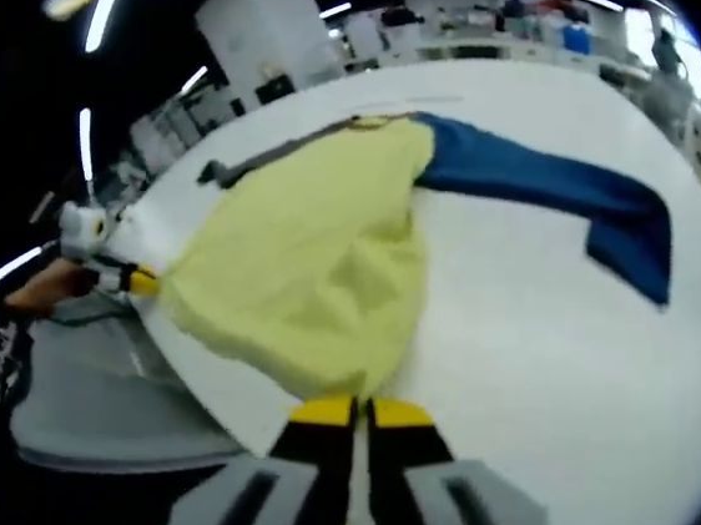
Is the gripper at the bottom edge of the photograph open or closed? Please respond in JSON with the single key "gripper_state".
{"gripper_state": "closed"}
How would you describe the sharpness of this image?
Somewhat blurry
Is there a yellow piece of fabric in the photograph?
Yes
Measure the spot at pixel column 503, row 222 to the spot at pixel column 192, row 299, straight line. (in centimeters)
Approximately 28.5 cm
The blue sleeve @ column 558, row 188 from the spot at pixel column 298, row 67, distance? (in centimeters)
Approximately 300.9 cm
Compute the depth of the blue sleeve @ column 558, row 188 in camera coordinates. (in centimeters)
Approximately 16.5 cm
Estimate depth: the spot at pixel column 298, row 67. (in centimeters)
Approximately 222.7 cm
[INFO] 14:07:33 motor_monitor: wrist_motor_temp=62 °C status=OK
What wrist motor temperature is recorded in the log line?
62 °C
